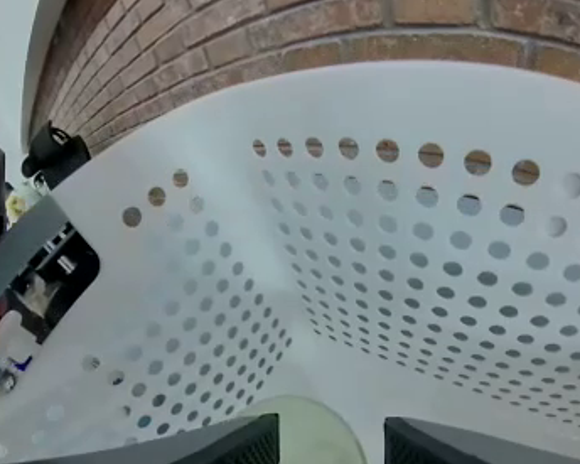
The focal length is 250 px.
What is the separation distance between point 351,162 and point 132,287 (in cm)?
11.4

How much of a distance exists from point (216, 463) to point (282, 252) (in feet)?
0.414

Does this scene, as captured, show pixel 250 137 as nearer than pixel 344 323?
Yes

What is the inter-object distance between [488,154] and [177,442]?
0.140 meters

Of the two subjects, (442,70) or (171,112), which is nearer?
(442,70)

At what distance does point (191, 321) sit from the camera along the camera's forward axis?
0.457ft

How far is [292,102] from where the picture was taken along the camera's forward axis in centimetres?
10.1

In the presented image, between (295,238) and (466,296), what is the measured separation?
98 millimetres

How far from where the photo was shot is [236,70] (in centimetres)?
48.5

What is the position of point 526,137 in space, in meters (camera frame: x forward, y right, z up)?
(0.056, 0.067, 0.032)

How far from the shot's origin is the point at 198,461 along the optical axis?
0.180 ft

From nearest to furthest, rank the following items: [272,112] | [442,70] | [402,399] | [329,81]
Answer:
[442,70]
[329,81]
[272,112]
[402,399]

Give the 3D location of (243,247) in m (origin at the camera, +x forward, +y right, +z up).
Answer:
(0.161, -0.029, -0.009)

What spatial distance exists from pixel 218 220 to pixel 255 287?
5.6 centimetres

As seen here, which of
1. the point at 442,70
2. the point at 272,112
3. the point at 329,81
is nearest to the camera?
the point at 442,70

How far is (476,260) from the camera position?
87 mm

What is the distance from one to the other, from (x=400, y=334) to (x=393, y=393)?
65mm

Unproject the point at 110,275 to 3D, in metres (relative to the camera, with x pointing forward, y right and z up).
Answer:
(0.106, -0.082, -0.016)

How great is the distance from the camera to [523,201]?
6.5 cm

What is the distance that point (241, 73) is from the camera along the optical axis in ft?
1.584

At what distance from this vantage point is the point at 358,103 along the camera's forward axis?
0.086 m

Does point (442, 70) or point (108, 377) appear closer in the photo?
point (442, 70)

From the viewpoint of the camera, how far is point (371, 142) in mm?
91
